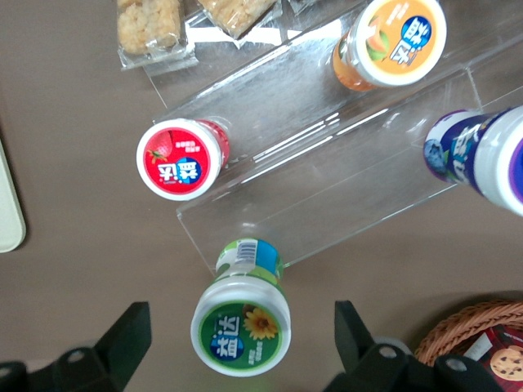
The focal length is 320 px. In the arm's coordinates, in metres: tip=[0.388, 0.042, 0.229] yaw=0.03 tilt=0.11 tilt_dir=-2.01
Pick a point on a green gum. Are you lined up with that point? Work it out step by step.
Green gum: at (242, 325)
Spot straight below the gripper: (247, 291)
Gap right in the image ≈ -0.004 m
Gap up in the image ≈ -0.017 m
Image right, in the arm's axes = (cos(yaw), sin(yaw)) = (cos(0.03), sin(0.03)) = (1.000, 0.030)
Image up, in the arm's axes = (-sin(yaw), cos(yaw)) = (-0.030, 1.000)
Move = gap right × image right + gap up × image up = -0.004 × (1.000, 0.030) + (-0.017) × (-0.030, 1.000) = (-0.003, -0.017) m
Goal = tip + move = (0.388, 0.042) + (-0.003, -0.017) = (0.385, 0.025) m
Distance to move = √((-0.003)² + (-0.017)²) = 0.017 m
Lined up (within 0.02 m)? 0.017 < 0.02, so yes
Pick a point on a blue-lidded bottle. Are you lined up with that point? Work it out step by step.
Blue-lidded bottle: at (483, 159)
Spot straight below the gripper: (247, 291)
Gap right in the image ≈ 0.118 m
Gap up in the image ≈ 0.067 m
Image right, in the arm's axes = (cos(yaw), sin(yaw)) = (cos(0.03), sin(0.03)) = (1.000, 0.030)
Image up, in the arm's axes = (-sin(yaw), cos(yaw)) = (-0.030, 1.000)
Move = gap right × image right + gap up × image up = 0.118 × (1.000, 0.030) + 0.067 × (-0.030, 1.000) = (0.116, 0.071) m
Goal = tip + move = (0.388, 0.042) + (0.116, 0.071) = (0.504, 0.113) m
Distance to move = √(0.116² + 0.071²) = 0.136 m
Lined up (within 0.02 m)? 0.136 ≥ 0.02, so no
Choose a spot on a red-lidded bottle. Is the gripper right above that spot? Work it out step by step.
Red-lidded bottle: at (178, 158)
Spot straight below the gripper: (247, 291)
Gap right in the image ≈ -0.049 m
Gap up in the image ≈ 0.067 m
Image right, in the arm's axes = (cos(yaw), sin(yaw)) = (cos(0.03), sin(0.03)) = (1.000, 0.030)
Image up, in the arm's axes = (-sin(yaw), cos(yaw)) = (-0.030, 1.000)
Move = gap right × image right + gap up × image up = -0.049 × (1.000, 0.030) + 0.067 × (-0.030, 1.000) = (-0.051, 0.066) m
Goal = tip + move = (0.388, 0.042) + (-0.051, 0.066) = (0.337, 0.108) m
Distance to move = √((-0.051)² + 0.066²) = 0.083 m
Lined up (within 0.02 m)? 0.083 ≥ 0.02, so no
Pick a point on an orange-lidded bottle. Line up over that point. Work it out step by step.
Orange-lidded bottle: at (396, 41)
Spot straight below the gripper: (247, 291)
Gap right in the image ≈ 0.089 m
Gap up in the image ≈ 0.133 m
Image right, in the arm's axes = (cos(yaw), sin(yaw)) = (cos(0.03), sin(0.03)) = (1.000, 0.030)
Image up, in the arm's axes = (-sin(yaw), cos(yaw)) = (-0.030, 1.000)
Move = gap right × image right + gap up × image up = 0.089 × (1.000, 0.030) + 0.133 × (-0.030, 1.000) = (0.085, 0.136) m
Goal = tip + move = (0.388, 0.042) + (0.085, 0.136) = (0.473, 0.178) m
Distance to move = √(0.085² + 0.136²) = 0.160 m
Lined up before the move (within 0.02 m)? 0.160 ≥ 0.02, so no
